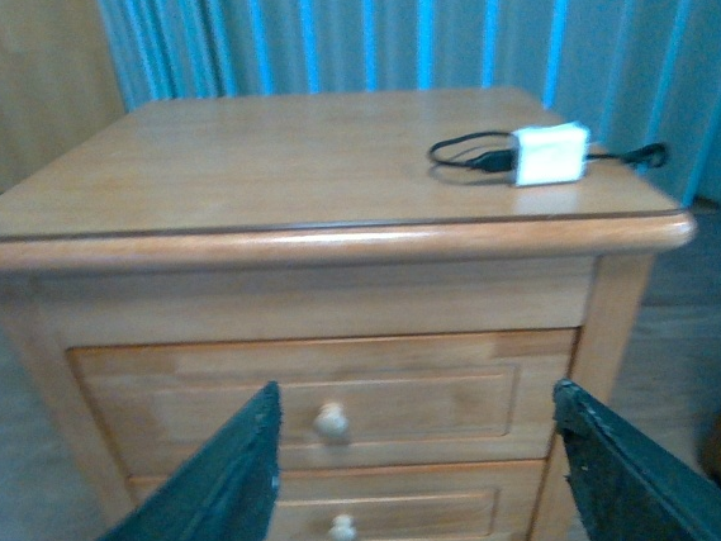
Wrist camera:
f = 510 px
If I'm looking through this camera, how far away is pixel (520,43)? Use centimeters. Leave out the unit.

111.6

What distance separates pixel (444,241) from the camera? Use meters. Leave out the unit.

0.309

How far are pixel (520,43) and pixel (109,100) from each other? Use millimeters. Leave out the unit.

979

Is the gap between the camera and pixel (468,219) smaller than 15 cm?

Nope.

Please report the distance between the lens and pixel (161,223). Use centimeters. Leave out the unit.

32.2

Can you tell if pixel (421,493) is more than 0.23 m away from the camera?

Yep.

